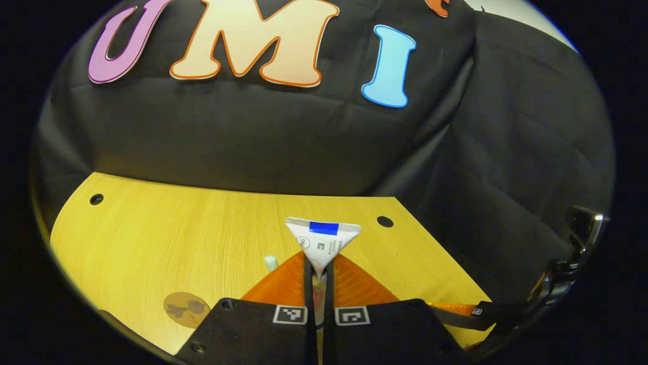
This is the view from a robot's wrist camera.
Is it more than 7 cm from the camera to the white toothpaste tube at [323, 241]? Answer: yes
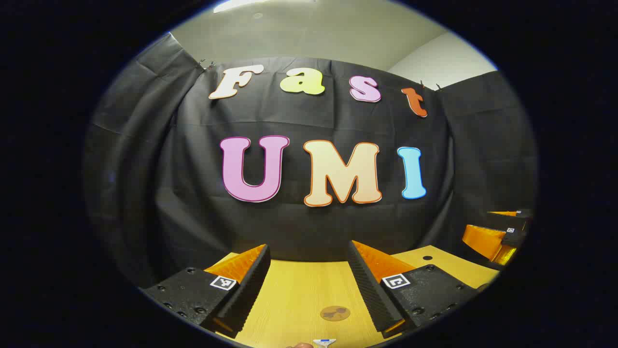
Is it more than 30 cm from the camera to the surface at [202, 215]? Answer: yes
